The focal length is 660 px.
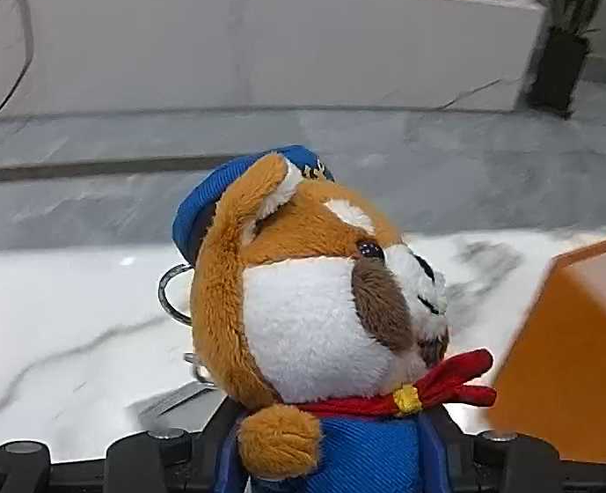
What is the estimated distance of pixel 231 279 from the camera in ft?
0.42

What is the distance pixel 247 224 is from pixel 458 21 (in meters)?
1.48

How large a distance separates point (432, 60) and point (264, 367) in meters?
1.50

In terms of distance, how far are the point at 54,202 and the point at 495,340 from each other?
916mm

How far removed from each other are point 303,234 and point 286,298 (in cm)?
1.5

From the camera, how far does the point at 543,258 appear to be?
486 mm

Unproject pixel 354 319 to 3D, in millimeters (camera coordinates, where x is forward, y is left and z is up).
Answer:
(126, -10, -14)

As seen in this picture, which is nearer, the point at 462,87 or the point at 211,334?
the point at 211,334

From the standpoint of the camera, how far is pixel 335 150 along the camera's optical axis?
1374 mm

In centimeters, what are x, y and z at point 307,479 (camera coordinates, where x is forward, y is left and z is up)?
(11.7, -0.1, -4.3)

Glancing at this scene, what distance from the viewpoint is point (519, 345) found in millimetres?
319

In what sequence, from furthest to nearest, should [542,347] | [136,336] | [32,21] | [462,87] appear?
1. [462,87]
2. [32,21]
3. [136,336]
4. [542,347]

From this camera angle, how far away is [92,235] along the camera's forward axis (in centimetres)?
106.0

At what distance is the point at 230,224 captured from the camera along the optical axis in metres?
0.13

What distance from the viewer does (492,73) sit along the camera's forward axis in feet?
5.18

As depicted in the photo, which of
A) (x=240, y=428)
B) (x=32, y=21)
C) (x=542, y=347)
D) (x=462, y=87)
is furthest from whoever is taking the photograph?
(x=462, y=87)

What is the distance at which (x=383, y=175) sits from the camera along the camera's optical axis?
1.32 m

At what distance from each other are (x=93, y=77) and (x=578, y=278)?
4.053 feet

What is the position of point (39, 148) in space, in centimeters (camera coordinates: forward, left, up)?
(124.0, 53.1, 19.7)

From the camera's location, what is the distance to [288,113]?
4.839 ft

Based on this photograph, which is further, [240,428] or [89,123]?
[89,123]

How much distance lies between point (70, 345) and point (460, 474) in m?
0.30

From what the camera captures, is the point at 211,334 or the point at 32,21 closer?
the point at 211,334
